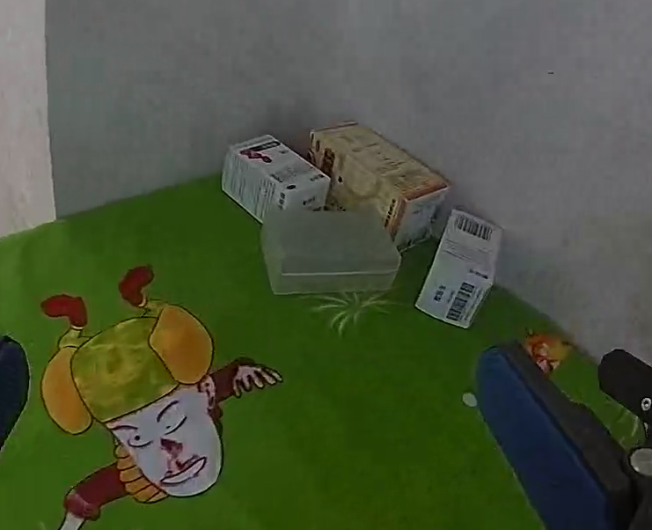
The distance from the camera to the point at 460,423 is 267 millimeters.
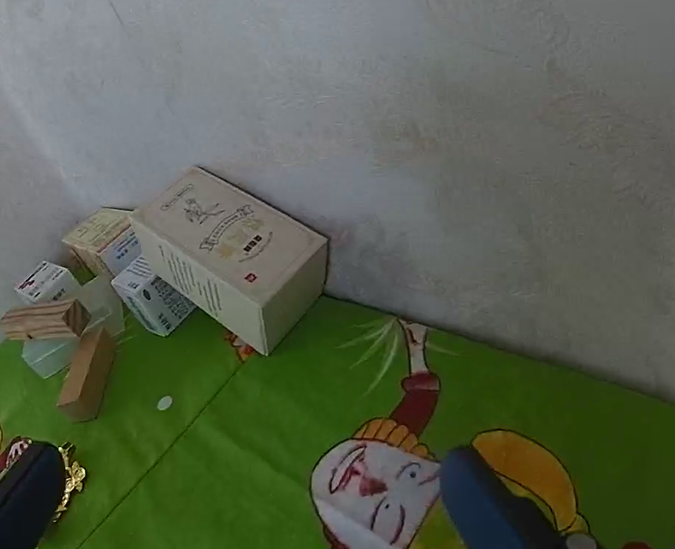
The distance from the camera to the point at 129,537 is 174 millimeters.
